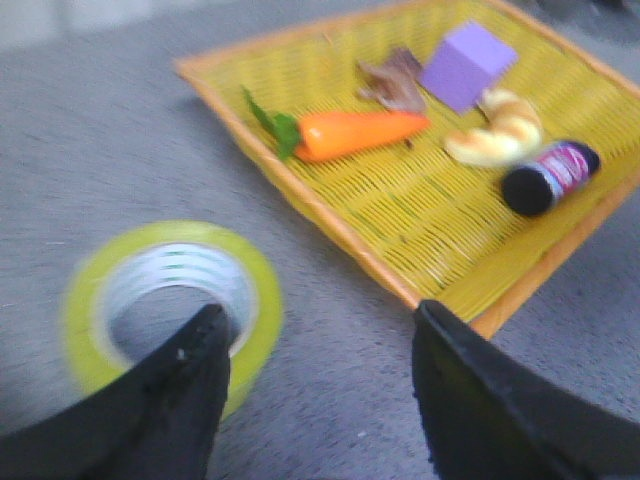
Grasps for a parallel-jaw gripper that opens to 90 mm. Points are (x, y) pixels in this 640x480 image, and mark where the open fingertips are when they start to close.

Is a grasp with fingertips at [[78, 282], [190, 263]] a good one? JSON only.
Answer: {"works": false, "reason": "finger_hits_object"}

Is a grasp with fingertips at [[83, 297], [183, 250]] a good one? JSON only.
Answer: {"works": false, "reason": "too_narrow"}

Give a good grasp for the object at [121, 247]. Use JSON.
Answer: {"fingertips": [[218, 320], [290, 322]]}

